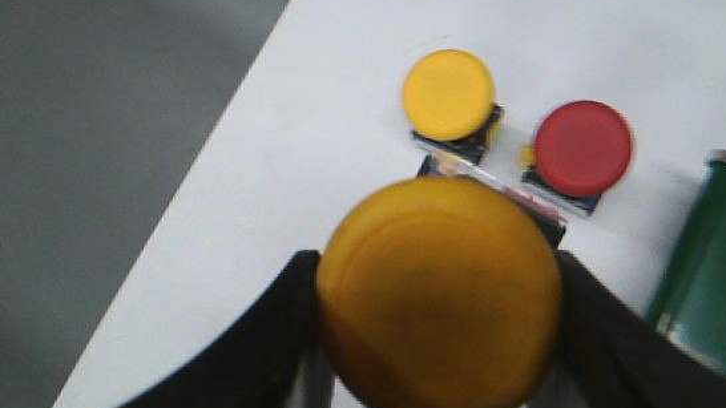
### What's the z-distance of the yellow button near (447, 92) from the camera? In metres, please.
Approx. 0.264 m

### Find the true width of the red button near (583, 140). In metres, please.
Approx. 0.036 m

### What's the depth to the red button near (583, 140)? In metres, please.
Approx. 0.253 m

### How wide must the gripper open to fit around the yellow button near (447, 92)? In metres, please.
Approx. 0.037 m

